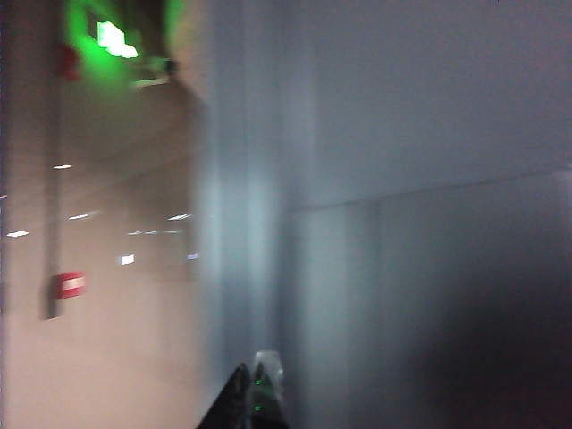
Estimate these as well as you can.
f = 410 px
Seen from the camera, the spot at (259, 395) lies at a depth of 8 centimeters.
The range from the camera to the spot at (223, 406) is 8 centimeters.
